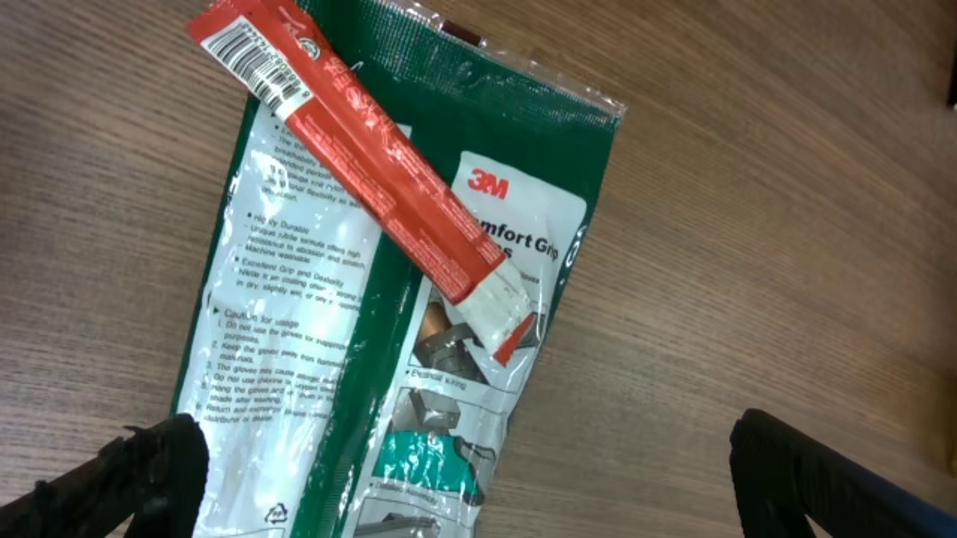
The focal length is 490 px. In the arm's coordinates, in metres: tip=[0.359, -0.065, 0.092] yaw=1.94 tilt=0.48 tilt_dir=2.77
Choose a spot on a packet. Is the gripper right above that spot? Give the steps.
Packet: at (344, 381)
Spot straight below the gripper: (394, 334)
Offset right in the picture ~ -0.018 m
Offset up in the picture ~ -0.017 m
Picture right, in the arm's axes = (cos(yaw), sin(yaw)) = (cos(1.94), sin(1.94)) = (-0.361, 0.933)
Picture up, in the arm's axes = (-sin(yaw), cos(yaw)) = (-0.933, -0.361)
Move = offset right * picture right + offset up * picture up = -0.018 * (-0.361, 0.933) + (-0.017) * (-0.933, -0.361) = (0.022, -0.011) m
Target = tip + move = (0.359, -0.065) + (0.022, -0.011) = (0.381, -0.076) m
Distance to move = sqrt(0.022**2 + (-0.011)**2) = 0.025 m
Lined up (within 0.02 m)? 0.025 >= 0.02, so no
